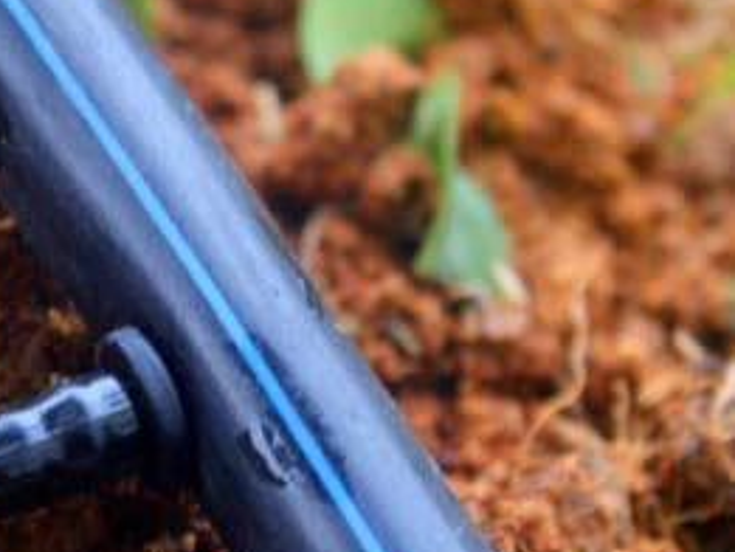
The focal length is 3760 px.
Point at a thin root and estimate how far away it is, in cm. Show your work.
Position in the image: (573, 370)
Opposite edges: (530, 446), (587, 283)
Apparent size = sqrt((587 - 530)^2 + (446 - 283)^2) = 173 px
True size ≈ 1.6 cm
Distance = focal length * true size / apparent size = 3760 * 1.6 / 173 = 34.8 cm
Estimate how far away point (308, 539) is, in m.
0.29
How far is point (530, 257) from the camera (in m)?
0.38
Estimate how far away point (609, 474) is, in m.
0.34
